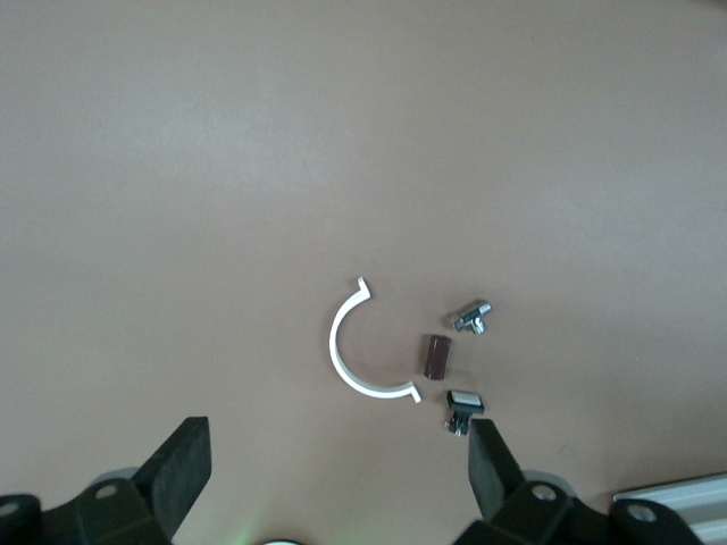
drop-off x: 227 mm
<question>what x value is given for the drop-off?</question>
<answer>the drop-off x is 227 mm.</answer>
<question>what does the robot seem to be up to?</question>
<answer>probably picking up or sorting small parts</answer>
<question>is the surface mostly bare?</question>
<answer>yes, mostly bare</answer>
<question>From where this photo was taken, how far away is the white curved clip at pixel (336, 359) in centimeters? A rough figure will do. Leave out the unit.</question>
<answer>64</answer>
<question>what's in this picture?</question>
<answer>a robot gripper's two black fingers are over a plain beige-grey surface with a white c-shaped piece, a dark brown piece, a small metal fitting and a small black part with a pale top.</answer>
